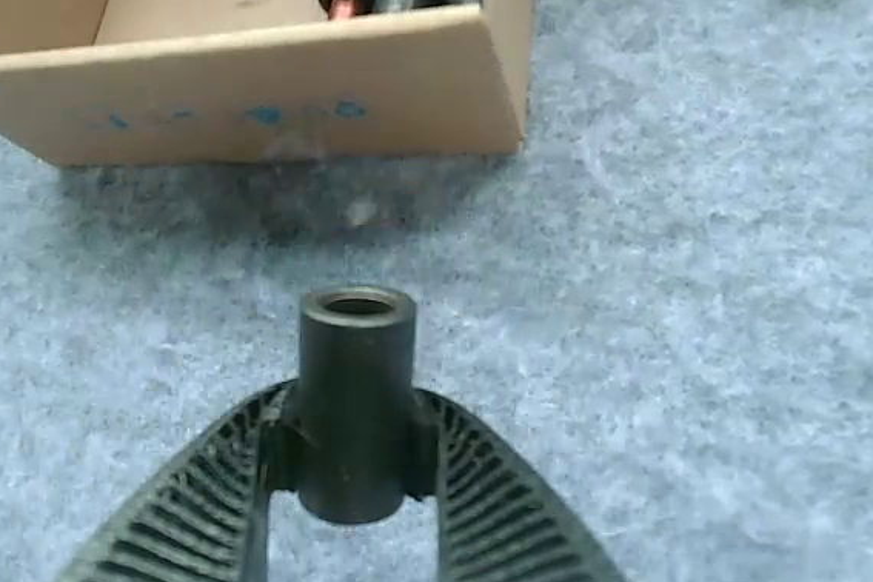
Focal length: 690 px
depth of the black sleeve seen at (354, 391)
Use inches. Approximately 4 in
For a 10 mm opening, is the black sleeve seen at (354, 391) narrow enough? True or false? False
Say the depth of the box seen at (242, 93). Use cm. Approximately 16 cm
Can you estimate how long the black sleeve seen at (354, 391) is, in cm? Approximately 4 cm
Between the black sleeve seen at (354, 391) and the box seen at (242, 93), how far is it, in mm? Approximately 89 mm
